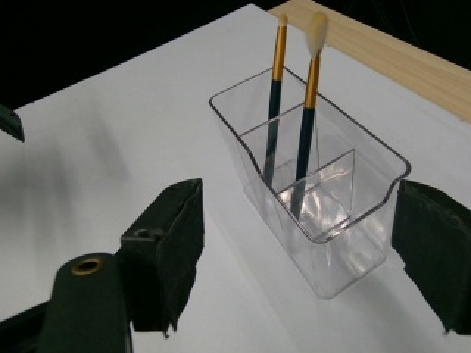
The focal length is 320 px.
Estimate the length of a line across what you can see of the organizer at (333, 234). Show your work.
Actual span ~ 16.0 cm
Opposite edges: (255, 75), (384, 260)
Span in pixels = sqrt((384 - 255)**2 + (260 - 75)**2) = 226 px
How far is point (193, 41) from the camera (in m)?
0.502
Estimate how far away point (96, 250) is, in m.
0.285
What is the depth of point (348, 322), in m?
0.211
